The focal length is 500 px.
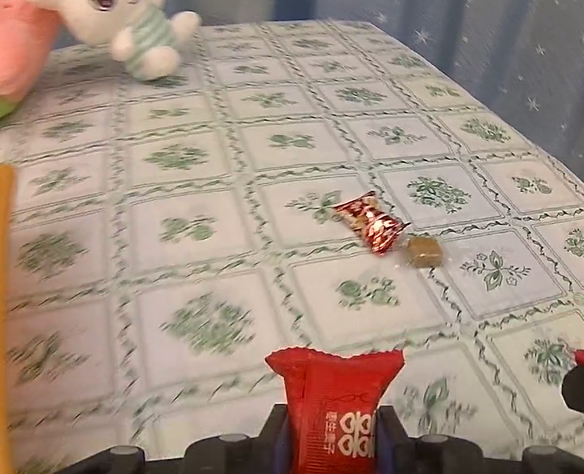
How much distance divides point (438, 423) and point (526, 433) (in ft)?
0.170

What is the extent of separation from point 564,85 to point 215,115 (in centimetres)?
69.7

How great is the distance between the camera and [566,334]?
0.289 metres

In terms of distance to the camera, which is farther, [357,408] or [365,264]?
[365,264]

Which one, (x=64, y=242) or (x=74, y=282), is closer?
(x=74, y=282)

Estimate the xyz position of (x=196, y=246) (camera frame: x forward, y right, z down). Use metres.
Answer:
(0.333, -0.064, 0.005)

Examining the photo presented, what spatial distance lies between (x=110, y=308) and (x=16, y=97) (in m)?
0.303

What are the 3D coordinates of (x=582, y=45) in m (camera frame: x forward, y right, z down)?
(0.743, 0.510, -0.363)

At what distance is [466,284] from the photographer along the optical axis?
31.9 centimetres

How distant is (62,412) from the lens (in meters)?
0.235

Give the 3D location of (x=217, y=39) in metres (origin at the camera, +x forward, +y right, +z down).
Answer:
(0.646, -0.105, -0.274)

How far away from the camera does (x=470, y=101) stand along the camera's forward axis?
0.526 meters

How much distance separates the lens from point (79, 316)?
0.935 feet

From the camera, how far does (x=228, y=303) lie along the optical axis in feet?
0.975

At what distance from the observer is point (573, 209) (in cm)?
39.5

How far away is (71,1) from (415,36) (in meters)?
0.614

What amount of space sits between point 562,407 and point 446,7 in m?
0.761

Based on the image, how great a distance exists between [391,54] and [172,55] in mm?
289

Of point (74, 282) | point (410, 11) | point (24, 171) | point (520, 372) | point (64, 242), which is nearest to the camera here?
point (520, 372)

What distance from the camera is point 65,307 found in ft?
0.948

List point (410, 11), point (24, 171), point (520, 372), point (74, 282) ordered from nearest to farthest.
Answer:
1. point (520, 372)
2. point (74, 282)
3. point (24, 171)
4. point (410, 11)

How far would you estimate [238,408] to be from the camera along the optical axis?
0.244 metres
